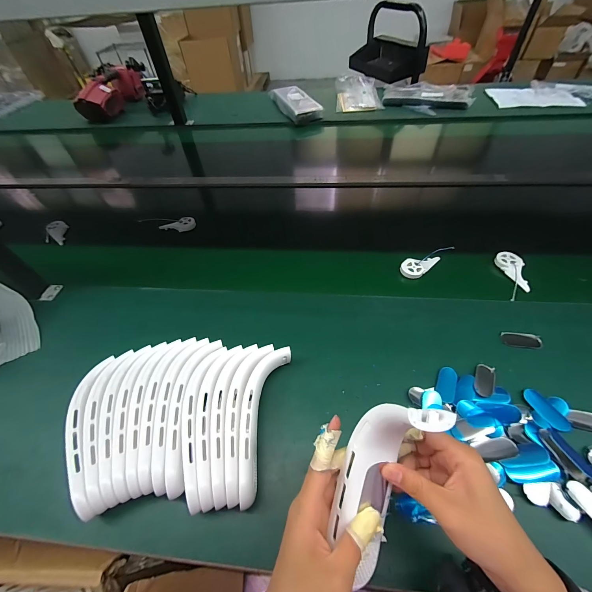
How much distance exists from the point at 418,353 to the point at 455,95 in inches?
42.65

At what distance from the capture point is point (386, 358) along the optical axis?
440 mm

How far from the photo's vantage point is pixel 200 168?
123.8 cm

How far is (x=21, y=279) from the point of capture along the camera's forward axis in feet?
1.737

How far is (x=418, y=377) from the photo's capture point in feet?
1.379

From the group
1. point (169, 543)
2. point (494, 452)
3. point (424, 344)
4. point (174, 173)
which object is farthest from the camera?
point (174, 173)

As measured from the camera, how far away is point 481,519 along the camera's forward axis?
0.209m

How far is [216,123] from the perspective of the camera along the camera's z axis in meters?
1.127

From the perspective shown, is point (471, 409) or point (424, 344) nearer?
point (471, 409)

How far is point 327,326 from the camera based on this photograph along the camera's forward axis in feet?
1.558

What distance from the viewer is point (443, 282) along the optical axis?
57.8cm

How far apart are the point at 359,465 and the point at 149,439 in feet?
0.863

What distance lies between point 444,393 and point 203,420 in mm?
337

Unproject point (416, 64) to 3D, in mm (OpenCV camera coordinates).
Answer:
(534, -1023, 1209)

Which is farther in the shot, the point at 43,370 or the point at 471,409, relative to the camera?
the point at 43,370

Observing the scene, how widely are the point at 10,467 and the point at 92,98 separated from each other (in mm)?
1281

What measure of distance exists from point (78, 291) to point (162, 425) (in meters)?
0.406

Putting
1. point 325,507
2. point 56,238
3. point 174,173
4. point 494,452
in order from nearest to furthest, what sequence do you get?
point 325,507 < point 494,452 < point 56,238 < point 174,173

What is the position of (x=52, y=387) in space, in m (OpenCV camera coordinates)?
(-0.393, 0.149, 0.440)

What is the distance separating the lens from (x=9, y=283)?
0.518 metres

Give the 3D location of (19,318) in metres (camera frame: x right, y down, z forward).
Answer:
(-0.523, 0.043, 0.515)

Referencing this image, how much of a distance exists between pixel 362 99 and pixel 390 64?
0.513 metres
